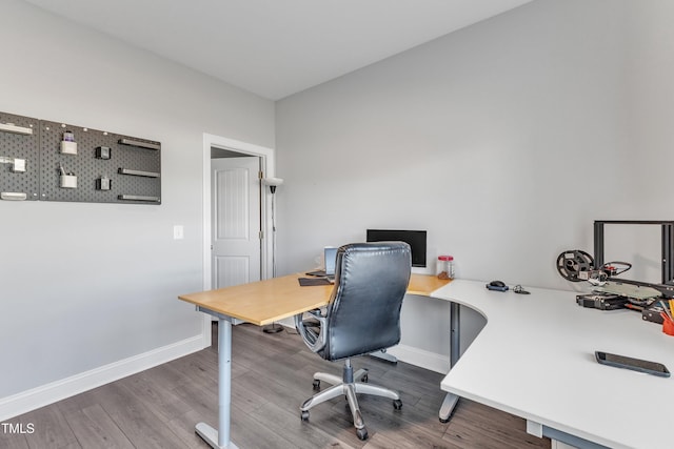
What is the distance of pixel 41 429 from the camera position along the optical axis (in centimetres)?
178

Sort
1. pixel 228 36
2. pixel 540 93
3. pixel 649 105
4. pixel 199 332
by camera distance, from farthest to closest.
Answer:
pixel 199 332 > pixel 228 36 > pixel 540 93 > pixel 649 105

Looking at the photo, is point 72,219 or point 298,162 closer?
point 72,219

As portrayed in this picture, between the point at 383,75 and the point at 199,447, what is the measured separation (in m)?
3.15

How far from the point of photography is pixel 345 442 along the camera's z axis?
1668 mm

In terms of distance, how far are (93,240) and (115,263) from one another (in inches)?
9.5

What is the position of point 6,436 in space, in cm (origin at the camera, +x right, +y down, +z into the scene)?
(-192, 124, 171)

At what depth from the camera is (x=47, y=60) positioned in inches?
81.2

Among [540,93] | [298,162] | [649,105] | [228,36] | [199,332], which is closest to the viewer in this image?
[649,105]

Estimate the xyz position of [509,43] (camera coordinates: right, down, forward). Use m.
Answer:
(1.26, -1.33, 2.15)

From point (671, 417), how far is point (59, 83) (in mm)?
3425

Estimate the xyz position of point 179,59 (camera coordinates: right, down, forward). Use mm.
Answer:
(-1462, -1535, 2729)

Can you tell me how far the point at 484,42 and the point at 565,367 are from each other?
2.33 m

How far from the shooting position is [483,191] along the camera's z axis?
7.39ft

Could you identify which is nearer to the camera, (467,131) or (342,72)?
(467,131)

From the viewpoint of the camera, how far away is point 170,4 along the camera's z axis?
6.68ft

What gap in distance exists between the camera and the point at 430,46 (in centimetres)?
253

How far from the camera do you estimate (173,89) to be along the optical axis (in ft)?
9.02

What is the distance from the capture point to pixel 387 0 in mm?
2021

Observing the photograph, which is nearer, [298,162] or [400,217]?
[400,217]

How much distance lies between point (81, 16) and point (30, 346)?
92.5 inches

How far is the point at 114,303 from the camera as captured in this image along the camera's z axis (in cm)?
236

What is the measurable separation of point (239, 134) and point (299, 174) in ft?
2.61
